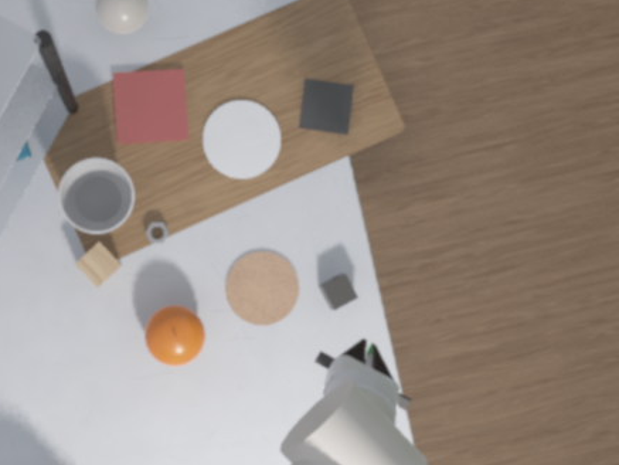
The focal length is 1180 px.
**Report the depth value at the coaster at pixel column 262, row 288. No need to be exact.**
1.5 meters.

**Can you tell how much farther the camera is from the surface at column 550, row 287 than from the block at pixel column 337, row 291? No need to be exact.**
1.0 meters.

**Find which of the surface at column 373, row 237 and the surface at column 252, row 146 lies farther from the camera.**
The surface at column 373, row 237.

